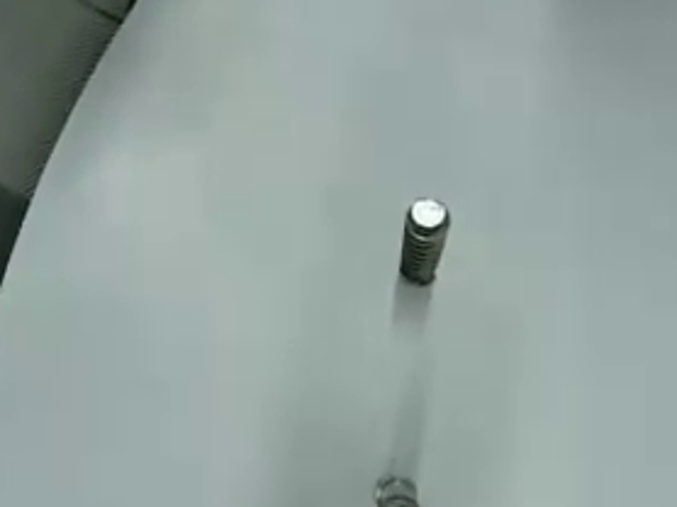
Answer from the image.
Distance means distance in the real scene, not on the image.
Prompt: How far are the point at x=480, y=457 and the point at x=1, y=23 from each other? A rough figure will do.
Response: 367mm

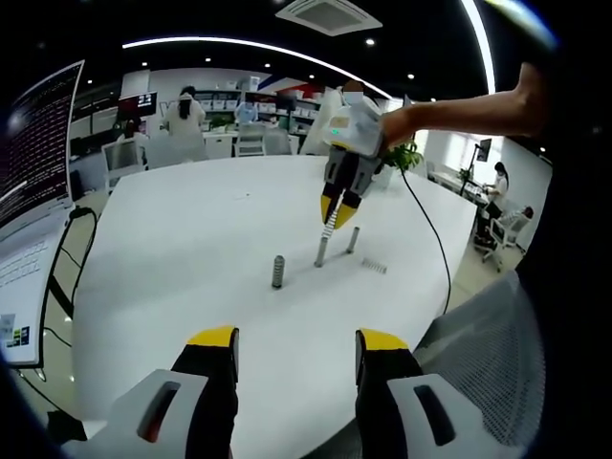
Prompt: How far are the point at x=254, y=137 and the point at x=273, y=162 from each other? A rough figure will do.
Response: 2058mm

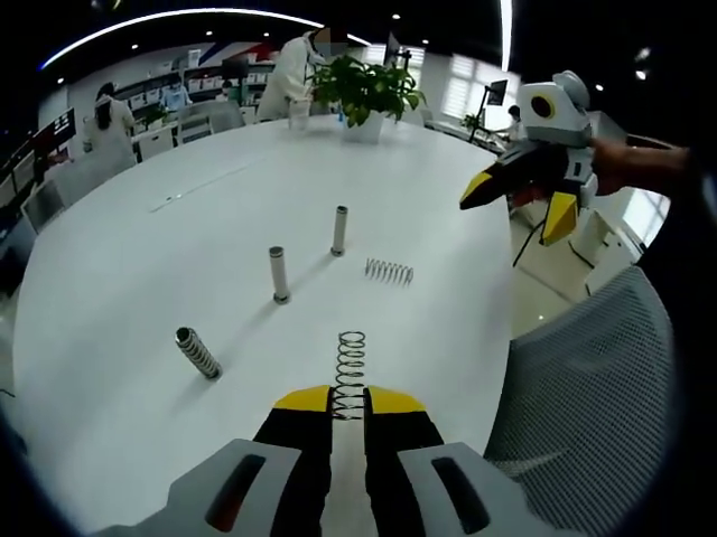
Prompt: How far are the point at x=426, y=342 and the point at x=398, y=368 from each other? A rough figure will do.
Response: 39mm

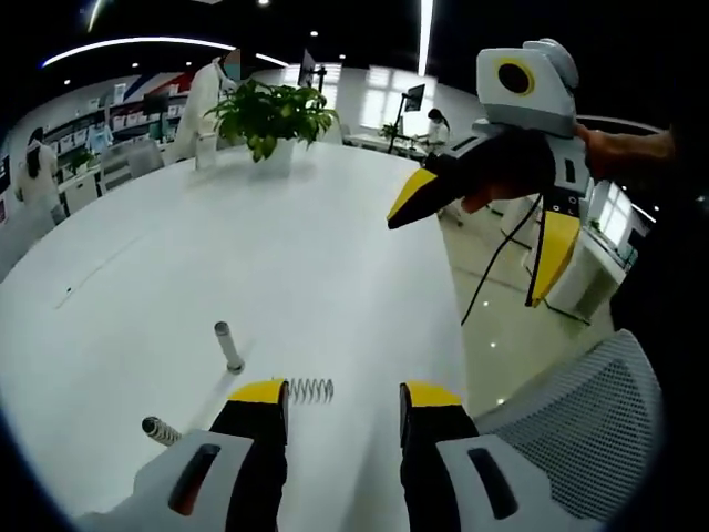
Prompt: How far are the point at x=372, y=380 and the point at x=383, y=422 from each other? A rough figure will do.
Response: 43mm

